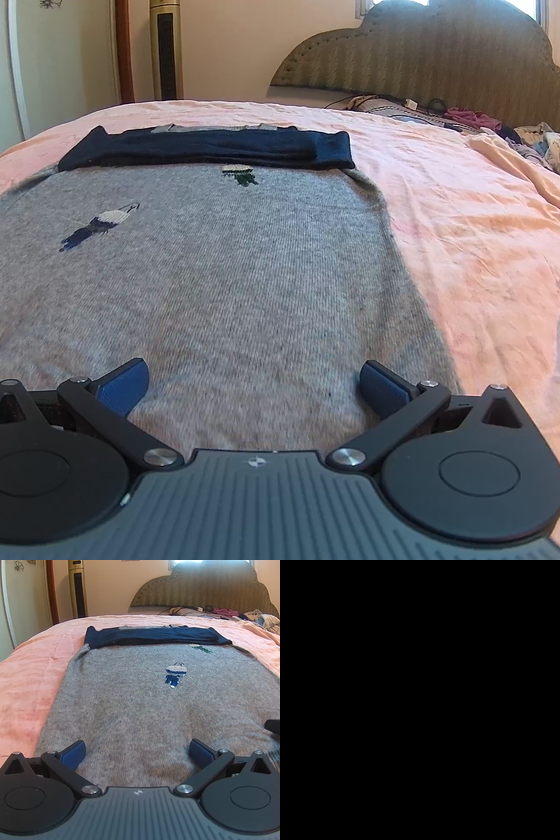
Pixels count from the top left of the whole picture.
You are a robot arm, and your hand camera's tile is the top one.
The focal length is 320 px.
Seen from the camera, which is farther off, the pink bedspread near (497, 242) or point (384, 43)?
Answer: point (384, 43)
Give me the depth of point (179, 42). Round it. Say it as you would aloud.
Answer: one hundred three centimetres
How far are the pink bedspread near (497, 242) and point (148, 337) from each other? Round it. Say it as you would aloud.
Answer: twenty-nine centimetres
